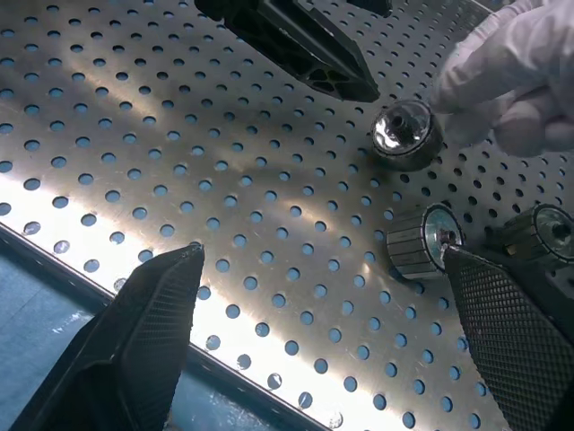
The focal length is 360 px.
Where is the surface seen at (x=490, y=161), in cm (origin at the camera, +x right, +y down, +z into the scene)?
(16.2, -4.2, 27.2)

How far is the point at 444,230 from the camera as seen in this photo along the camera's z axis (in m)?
0.192

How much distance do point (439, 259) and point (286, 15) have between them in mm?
139

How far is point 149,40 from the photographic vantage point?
221 mm

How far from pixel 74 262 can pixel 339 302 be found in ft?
0.403

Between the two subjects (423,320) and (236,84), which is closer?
(423,320)

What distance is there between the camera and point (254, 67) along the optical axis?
23.4 centimetres

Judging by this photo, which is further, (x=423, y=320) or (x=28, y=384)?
(x=423, y=320)

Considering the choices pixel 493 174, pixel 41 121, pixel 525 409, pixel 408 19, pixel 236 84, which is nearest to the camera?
pixel 525 409

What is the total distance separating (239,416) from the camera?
15.0cm

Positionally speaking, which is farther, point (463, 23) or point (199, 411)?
point (463, 23)

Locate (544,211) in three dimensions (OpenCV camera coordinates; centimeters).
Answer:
(17.0, -0.3, 22.5)

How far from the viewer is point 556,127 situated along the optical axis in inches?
5.93

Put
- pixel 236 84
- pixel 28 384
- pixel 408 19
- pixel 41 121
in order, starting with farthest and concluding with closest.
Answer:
pixel 408 19
pixel 236 84
pixel 41 121
pixel 28 384

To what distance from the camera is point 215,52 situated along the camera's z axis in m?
0.232

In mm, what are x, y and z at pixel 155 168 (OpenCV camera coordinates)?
(-64, -24, 181)

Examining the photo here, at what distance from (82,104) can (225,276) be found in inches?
4.75

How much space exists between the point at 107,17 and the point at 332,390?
25.0 cm

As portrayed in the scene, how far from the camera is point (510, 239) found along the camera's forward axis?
23.1 centimetres

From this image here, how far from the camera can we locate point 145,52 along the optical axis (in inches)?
8.48

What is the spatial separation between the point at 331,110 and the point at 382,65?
8.2 cm

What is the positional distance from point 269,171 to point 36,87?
130mm

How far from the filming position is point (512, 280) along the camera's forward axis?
74mm
